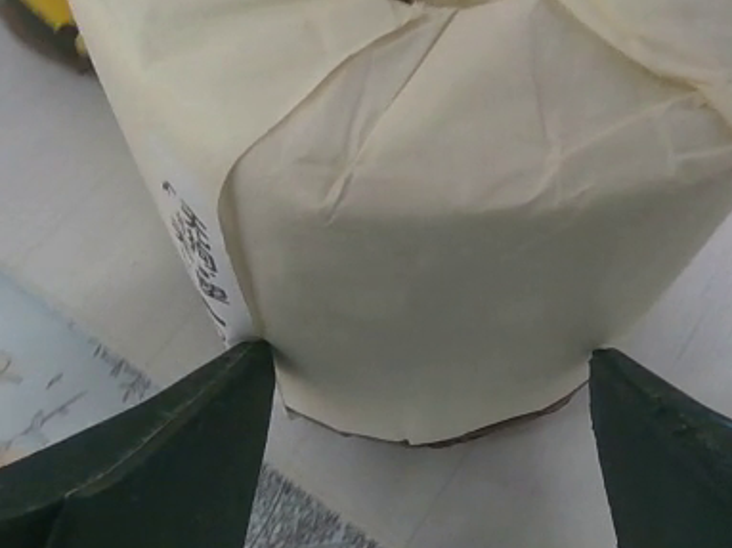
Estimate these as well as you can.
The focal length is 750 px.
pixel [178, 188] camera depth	0.11 meters
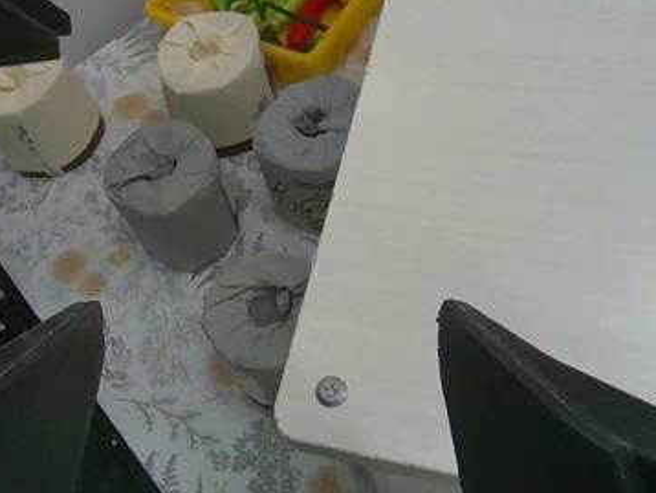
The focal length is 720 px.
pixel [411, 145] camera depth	0.32 meters
